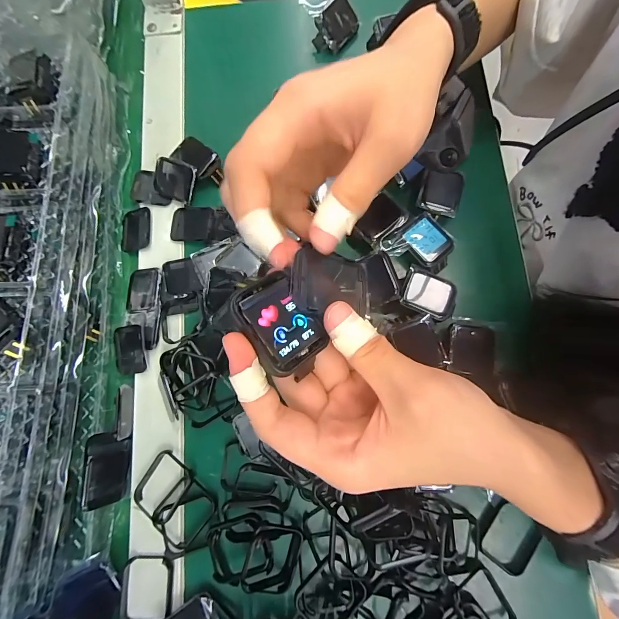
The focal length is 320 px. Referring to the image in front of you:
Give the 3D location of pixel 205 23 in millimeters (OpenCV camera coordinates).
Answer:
(-117, -322, 357)

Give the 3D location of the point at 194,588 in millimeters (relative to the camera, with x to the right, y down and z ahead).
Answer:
(-84, 205, 233)

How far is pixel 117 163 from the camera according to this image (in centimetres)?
30.2

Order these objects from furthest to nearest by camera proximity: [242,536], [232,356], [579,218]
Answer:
[242,536]
[579,218]
[232,356]

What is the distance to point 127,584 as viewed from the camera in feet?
0.763

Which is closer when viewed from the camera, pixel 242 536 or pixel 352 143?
pixel 352 143

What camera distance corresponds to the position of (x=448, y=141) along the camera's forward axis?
0.195 meters

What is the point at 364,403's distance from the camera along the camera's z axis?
0.161 meters

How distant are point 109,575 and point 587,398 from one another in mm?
332

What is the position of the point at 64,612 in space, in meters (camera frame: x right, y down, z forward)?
(-0.173, 0.214, 0.225)

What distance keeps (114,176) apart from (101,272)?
93 millimetres

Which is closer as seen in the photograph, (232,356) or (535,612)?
(232,356)

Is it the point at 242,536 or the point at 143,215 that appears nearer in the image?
the point at 242,536

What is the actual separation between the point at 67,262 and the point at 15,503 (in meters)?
0.172

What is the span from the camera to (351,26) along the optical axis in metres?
0.319

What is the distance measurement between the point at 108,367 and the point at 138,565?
0.151 metres

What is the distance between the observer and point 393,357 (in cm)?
13.4

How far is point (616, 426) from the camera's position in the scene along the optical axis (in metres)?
0.159

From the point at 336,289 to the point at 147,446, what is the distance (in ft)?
0.677

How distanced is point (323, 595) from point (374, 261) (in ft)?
0.827

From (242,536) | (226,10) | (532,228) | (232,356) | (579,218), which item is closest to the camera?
(232,356)

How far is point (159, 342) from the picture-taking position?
265 mm

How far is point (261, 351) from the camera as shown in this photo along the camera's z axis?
0.135 m
